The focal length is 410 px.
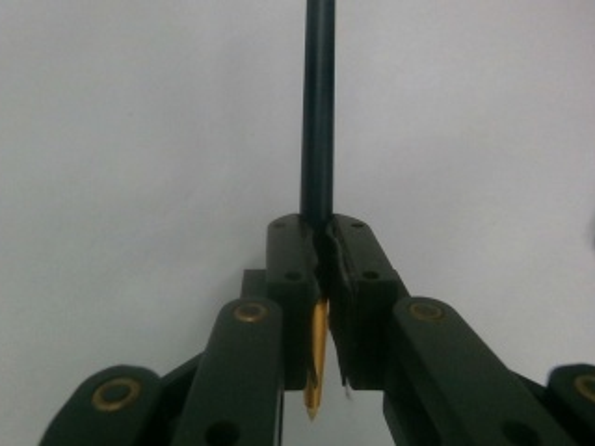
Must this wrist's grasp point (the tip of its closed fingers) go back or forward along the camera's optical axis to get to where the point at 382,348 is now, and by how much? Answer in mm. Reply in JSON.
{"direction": "back", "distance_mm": 38}

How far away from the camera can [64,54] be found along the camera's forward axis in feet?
0.419

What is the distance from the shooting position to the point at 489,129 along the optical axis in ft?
0.571

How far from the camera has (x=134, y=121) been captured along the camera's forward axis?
0.133 metres

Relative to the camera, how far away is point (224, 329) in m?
0.065

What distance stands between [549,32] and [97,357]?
22.9cm

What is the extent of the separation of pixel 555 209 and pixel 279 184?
124mm

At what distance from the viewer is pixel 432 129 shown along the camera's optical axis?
16.6 cm

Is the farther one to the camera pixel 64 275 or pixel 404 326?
pixel 64 275

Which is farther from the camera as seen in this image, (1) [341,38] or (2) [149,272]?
(1) [341,38]

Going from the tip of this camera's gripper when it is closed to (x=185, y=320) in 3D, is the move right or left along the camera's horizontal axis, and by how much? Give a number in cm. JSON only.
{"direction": "left", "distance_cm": 4.1}

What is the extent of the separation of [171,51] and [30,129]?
0.174ft

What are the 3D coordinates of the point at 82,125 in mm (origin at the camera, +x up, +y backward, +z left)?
(32, -128, 70)

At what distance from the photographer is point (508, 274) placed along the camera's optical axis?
0.171 meters

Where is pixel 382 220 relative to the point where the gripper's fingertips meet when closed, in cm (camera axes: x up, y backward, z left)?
(0.9, -4.2, -2.8)

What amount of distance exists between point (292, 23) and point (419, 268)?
10.6 centimetres

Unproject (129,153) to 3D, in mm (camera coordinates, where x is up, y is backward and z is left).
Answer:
(23, -131, 56)

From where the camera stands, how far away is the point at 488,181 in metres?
0.171

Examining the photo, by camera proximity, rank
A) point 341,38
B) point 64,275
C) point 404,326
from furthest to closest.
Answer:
point 341,38
point 64,275
point 404,326

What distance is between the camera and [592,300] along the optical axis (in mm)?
182

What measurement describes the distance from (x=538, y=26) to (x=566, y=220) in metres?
0.088

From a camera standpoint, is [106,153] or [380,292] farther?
[106,153]

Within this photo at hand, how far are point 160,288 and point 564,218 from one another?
0.561 feet

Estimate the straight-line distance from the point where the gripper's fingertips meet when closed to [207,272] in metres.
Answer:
0.042

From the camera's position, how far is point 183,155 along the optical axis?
0.136 meters

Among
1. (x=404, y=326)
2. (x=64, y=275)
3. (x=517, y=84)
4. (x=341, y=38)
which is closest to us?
(x=404, y=326)

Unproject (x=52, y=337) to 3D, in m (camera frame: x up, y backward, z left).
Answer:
(-0.035, -0.120, 0.076)
